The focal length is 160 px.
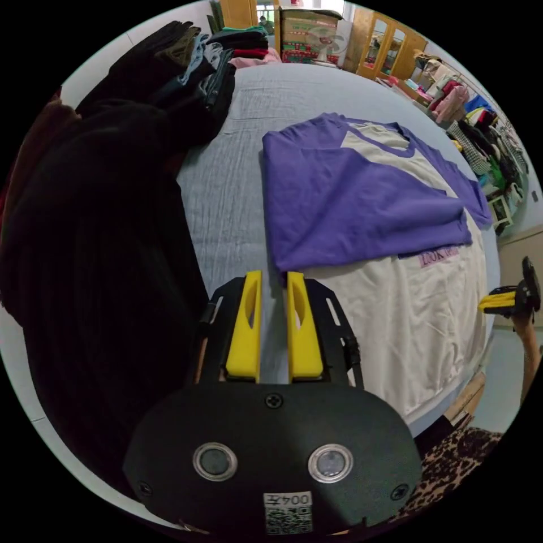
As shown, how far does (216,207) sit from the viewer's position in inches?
8.34

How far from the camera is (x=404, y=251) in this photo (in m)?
0.189

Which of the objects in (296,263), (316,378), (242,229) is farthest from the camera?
(242,229)

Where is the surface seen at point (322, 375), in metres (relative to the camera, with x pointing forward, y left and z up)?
(0.061, -0.022, -0.045)

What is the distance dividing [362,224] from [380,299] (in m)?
0.106

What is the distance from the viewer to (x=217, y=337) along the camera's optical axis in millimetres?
73

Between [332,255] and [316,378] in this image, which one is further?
[332,255]

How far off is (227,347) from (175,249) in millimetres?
159

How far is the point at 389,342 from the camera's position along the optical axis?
0.185m

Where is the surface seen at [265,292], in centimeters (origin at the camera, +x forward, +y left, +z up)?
(20.1, 0.9, -2.1)

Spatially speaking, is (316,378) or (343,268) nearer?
(316,378)

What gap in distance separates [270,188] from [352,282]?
0.168 meters

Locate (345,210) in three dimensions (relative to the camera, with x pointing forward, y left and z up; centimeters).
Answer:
(19.8, -10.0, 9.0)

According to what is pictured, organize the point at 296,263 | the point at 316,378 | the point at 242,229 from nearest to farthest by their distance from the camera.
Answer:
the point at 316,378, the point at 296,263, the point at 242,229

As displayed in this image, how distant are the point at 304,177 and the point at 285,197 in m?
0.047

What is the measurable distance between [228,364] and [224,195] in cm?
22.4

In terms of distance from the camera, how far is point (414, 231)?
18.6 centimetres

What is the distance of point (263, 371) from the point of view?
0.629ft

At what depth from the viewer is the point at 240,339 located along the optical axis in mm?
73

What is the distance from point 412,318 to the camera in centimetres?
18.9

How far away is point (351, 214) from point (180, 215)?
0.790 ft

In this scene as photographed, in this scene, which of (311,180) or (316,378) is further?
(311,180)

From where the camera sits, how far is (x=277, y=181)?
0.201 meters
